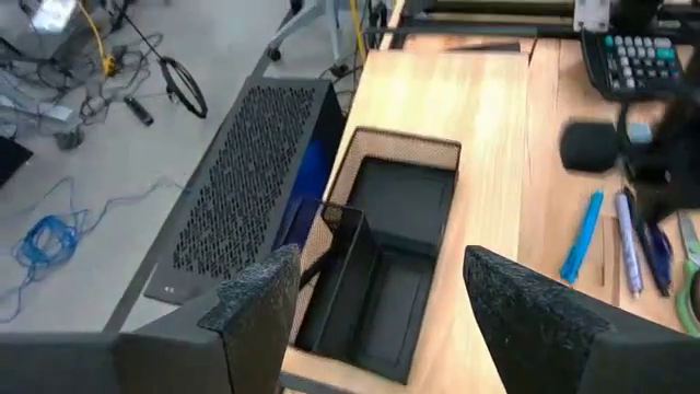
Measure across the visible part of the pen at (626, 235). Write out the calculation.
Real span ~ 13.3 cm
Edge pixels: (619, 193), (637, 295)
Span in pixels = sqrt((637 - 619)**2 + (295 - 193)**2) = 104 px
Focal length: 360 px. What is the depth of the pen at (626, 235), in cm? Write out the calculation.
Depth = focal length * real span / span in pixels = 360 * 13.3 / 104 = 46.0 cm
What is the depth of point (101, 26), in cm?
218.3
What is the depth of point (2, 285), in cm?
147.7
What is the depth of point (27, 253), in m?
1.520
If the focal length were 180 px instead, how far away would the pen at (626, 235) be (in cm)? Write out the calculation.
Depth = focal length * real span / span in pixels = 180 * 13.3 / 104 = 23.0 cm
